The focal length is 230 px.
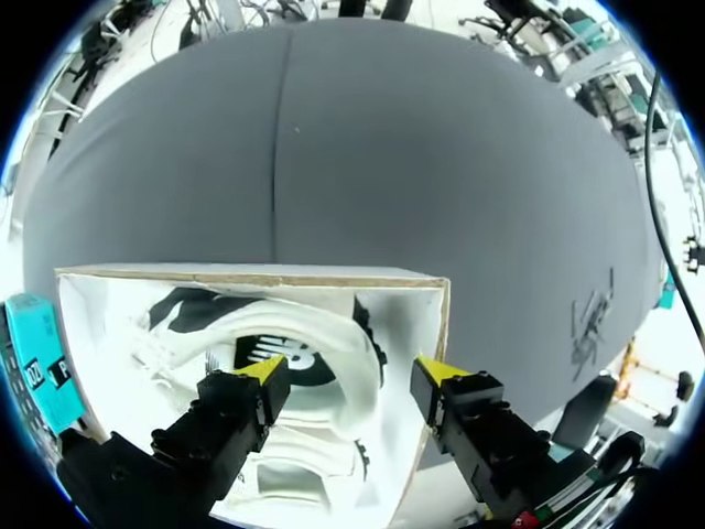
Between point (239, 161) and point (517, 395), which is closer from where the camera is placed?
point (239, 161)

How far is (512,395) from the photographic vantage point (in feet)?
0.809

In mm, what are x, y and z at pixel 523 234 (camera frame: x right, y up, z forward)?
(210, 46, 229)

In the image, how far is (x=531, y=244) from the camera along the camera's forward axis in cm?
23.1

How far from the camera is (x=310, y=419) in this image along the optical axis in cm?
14.9

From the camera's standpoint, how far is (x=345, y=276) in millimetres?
111

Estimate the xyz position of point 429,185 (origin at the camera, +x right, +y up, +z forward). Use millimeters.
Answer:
(75, 85, 213)

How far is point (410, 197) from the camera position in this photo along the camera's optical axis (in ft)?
0.695

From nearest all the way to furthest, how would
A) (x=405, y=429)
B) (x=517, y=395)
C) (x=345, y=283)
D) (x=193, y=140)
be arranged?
(x=345, y=283)
(x=405, y=429)
(x=193, y=140)
(x=517, y=395)

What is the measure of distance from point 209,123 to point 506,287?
1.273 feet

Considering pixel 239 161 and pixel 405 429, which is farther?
pixel 239 161

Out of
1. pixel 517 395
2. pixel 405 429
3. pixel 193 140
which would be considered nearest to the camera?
pixel 405 429

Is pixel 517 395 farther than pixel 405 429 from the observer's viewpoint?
Yes

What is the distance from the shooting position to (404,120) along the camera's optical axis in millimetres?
205

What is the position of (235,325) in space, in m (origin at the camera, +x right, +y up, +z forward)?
(-0.070, -0.032, 0.122)

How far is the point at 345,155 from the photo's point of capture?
203 millimetres

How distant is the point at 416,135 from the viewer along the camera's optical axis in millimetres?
208

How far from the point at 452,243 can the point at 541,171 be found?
0.203 meters

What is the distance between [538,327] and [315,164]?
345mm

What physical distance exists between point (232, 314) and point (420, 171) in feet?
0.677

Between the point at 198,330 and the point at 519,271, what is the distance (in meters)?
0.319

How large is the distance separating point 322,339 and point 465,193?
0.204 metres

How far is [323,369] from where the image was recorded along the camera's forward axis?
0.163 m
